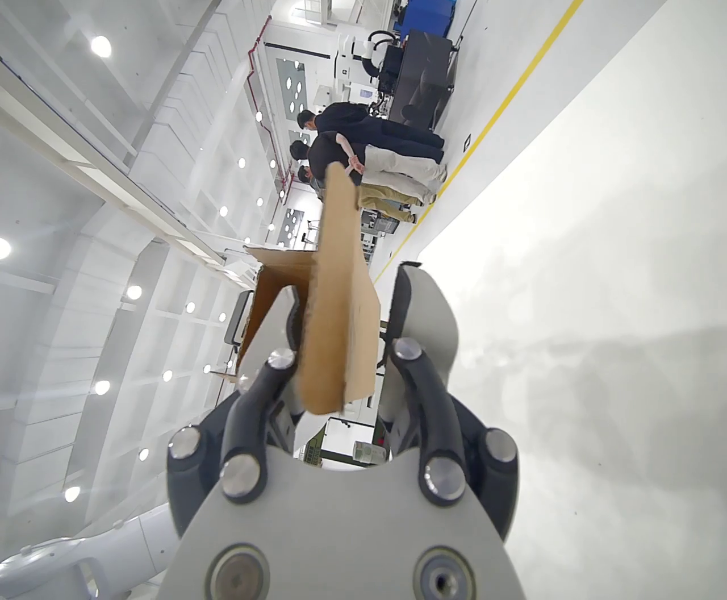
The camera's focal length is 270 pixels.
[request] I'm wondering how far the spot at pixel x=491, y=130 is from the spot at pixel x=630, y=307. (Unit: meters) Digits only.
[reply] 2.13
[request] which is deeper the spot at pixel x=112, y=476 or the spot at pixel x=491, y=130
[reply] spot at pixel x=112, y=476
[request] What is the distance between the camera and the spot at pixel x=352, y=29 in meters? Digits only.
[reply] 4.33
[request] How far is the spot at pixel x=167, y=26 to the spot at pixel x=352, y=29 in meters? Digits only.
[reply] 2.86
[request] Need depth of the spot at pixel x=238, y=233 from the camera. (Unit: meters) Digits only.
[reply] 6.22
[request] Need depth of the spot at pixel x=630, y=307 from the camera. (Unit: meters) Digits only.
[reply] 0.17
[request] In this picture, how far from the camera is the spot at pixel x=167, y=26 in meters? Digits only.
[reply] 3.34
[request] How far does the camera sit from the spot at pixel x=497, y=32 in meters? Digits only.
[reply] 1.93
